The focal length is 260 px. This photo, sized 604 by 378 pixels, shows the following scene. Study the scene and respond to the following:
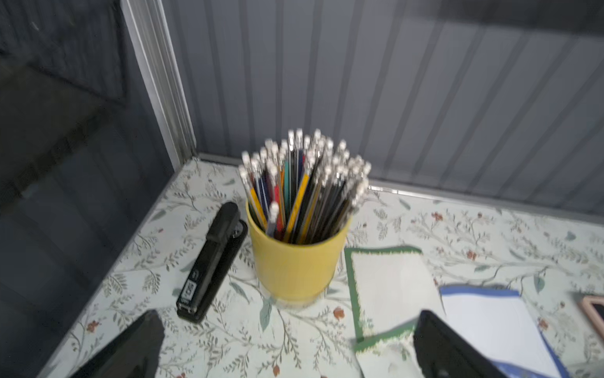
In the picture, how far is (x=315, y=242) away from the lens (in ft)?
0.961

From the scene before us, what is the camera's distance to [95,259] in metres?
0.371

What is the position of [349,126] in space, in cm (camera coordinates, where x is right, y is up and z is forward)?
(8.6, 10.8, 48.0)

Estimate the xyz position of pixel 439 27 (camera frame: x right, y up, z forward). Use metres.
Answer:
(0.187, 0.207, 0.359)

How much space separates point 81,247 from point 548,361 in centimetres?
61.0

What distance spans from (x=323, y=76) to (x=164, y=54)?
26.7cm

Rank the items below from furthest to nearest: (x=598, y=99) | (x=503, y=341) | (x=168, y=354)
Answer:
(x=598, y=99), (x=503, y=341), (x=168, y=354)

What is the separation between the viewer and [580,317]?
0.389 m

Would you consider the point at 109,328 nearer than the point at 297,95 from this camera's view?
Yes

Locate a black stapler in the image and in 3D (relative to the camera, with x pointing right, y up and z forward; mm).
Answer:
(211,262), at (-121, -91, 345)

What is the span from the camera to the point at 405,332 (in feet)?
1.160

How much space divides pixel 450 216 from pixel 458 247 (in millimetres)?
60

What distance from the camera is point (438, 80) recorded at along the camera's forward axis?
40.8 cm

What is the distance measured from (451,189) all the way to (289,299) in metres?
0.415

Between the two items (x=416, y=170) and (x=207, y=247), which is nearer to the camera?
(x=207, y=247)

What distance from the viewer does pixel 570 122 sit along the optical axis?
42.9 centimetres

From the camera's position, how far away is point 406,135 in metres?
0.480

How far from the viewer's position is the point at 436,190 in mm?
560
